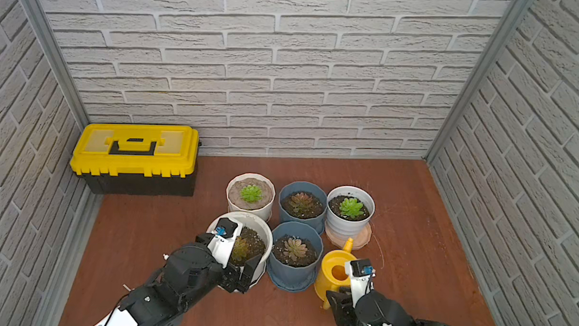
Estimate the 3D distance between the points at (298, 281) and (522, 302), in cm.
54.5
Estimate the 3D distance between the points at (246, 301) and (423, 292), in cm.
47.2
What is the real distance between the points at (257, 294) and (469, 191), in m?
0.722
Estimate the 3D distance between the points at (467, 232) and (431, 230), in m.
0.119
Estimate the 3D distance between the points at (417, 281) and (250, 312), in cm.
46.7
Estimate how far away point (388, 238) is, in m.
1.027
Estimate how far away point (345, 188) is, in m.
0.995
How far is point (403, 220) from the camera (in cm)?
107.3
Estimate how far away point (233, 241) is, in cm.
64.9
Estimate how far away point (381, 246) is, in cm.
100.8
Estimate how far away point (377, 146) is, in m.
1.236
